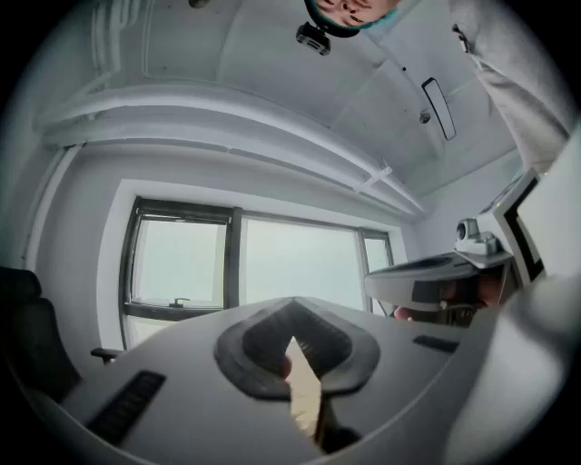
Q1. Estimate the distance from the camera to pixel (386, 131). Roughly is fine. Use a full sentence.
A1. The camera sees pixel (386, 131) at a depth of 1.02 m.

Q2. What depth would a depth sensor at the camera report for pixel (169, 244)? Roughly is fine. Use a full sentence.
A2. From the lens, pixel (169, 244) is about 0.90 m away.

Q3. At what distance from the camera does pixel (274, 113) appear? Roughly is fine. Use a full sentence.
A3. From the viewpoint of this photo, pixel (274, 113) is 0.60 m away.

Q4. Which is nearer to the camera, would you say: pixel (173, 174) or pixel (332, 273)? Use a full sentence.
A4. Of the two, pixel (173, 174) and pixel (332, 273), the one nearest the camera is pixel (173, 174).

Q5. Tell me if pixel (178, 202) is beyond 0.7 m from the camera. True or false?
A5. True

Q6. Estimate the camera's range to pixel (180, 198). Roughly is fine. Use a full sentence.
A6. From where the picture was taken, pixel (180, 198) is about 0.90 m away.

